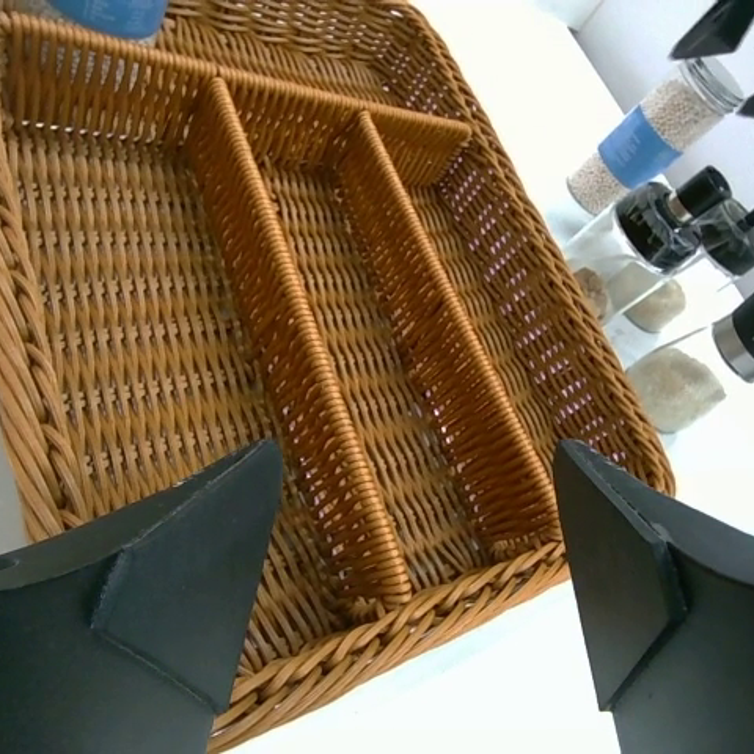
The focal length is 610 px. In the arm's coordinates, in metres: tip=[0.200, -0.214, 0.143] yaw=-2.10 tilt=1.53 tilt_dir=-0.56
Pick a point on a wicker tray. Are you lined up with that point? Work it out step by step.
Wicker tray: pixel (269, 228)
Spot straight below the gripper: (244, 591)
Offset right in the image ≈ -0.035 m (measured in the arm's xy plane; from this camera angle, the point appears right of the landing spot)
Offset up in the image ≈ 0.130 m
Image right, in the arm's axes = (cos(yaw), sin(yaw)) = (cos(-2.10), sin(-2.10)) = (-0.505, -0.863)
Image up, in the arm's axes = (-sin(yaw), cos(yaw)) = (0.863, -0.505)
Move = offset right × image right + offset up × image up = -0.035 × (-0.505, -0.863) + 0.130 × (0.863, -0.505) = (0.130, -0.035) m
Goal = tip + move = (0.200, -0.214) + (0.130, -0.035) = (0.330, -0.249) m
Length of the move = √(0.130² + (-0.035)²) = 0.135 m
Lined up (within 0.02 m)? 0.135 ≥ 0.02, so no
